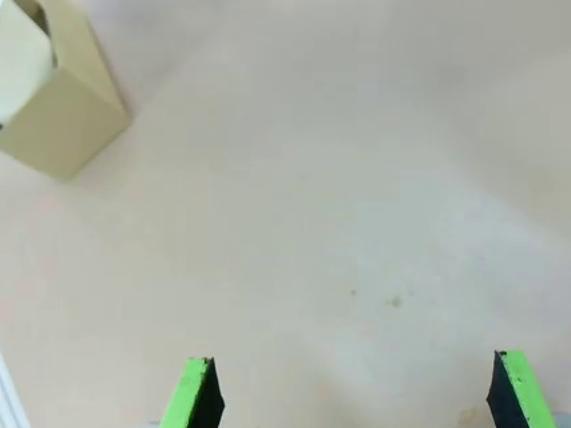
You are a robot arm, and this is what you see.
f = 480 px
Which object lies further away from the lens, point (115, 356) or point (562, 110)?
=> Point (115, 356).
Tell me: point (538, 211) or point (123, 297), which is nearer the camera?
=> Point (538, 211).
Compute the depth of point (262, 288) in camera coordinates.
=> ~304 millimetres.
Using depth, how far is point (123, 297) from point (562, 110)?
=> ~327 millimetres.
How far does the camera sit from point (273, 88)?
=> ~347 millimetres.
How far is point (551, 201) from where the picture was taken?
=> ~262 millimetres.
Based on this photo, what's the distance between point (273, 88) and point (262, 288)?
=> ~143 millimetres.
